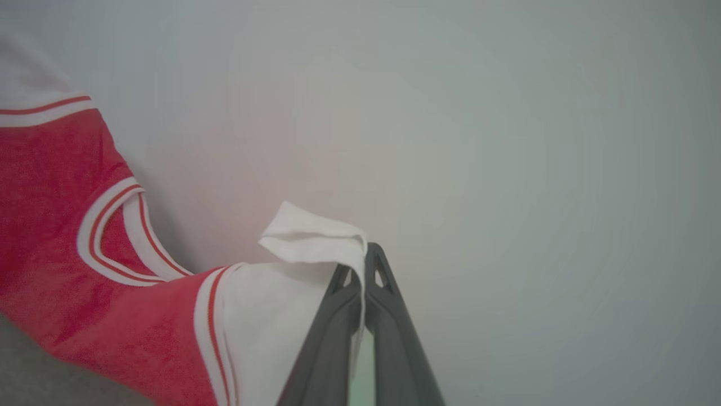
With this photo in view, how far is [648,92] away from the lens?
0.499 feet

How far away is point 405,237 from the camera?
8.96 inches

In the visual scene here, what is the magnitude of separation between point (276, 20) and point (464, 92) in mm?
140

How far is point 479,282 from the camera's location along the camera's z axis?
0.223 metres

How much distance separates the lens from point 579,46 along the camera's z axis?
154 mm

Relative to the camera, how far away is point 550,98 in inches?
6.59

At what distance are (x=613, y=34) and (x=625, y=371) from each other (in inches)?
9.81

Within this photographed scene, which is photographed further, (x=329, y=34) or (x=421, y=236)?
(x=421, y=236)

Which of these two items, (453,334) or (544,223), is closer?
(544,223)

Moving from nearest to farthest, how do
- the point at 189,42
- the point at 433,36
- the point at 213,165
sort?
the point at 433,36 → the point at 189,42 → the point at 213,165

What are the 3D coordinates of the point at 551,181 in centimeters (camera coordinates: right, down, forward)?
(12.7, -1.3, 18.3)

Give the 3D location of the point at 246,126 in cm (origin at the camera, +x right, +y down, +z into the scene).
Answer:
(-9.5, -6.3, 23.3)

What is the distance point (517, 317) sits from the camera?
0.735 ft

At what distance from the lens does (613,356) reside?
212mm

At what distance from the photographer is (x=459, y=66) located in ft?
0.574

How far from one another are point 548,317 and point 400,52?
0.745 feet

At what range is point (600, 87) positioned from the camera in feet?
0.519

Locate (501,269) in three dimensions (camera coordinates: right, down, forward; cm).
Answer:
(10.9, 5.2, 21.4)

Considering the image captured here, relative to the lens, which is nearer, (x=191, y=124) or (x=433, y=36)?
(x=433, y=36)

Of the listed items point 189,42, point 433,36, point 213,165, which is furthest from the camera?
point 213,165

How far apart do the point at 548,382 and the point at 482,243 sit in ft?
0.478

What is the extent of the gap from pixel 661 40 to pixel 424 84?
5.16 inches

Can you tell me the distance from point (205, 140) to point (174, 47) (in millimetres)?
78
